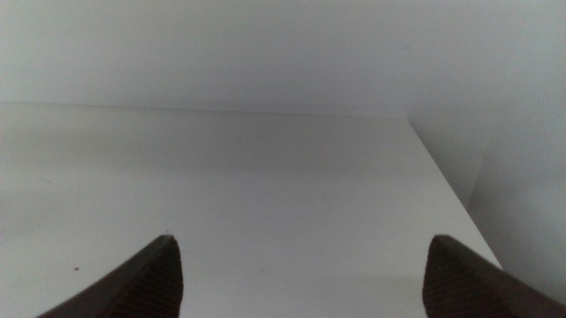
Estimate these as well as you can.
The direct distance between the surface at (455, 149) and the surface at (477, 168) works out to fifty-eight millimetres.
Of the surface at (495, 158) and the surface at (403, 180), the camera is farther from the surface at (495, 158).
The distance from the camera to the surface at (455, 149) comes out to six hundred sixty-nine millimetres.
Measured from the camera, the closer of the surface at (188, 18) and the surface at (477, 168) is the surface at (188, 18).
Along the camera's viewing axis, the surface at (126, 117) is six hundred six millimetres out.
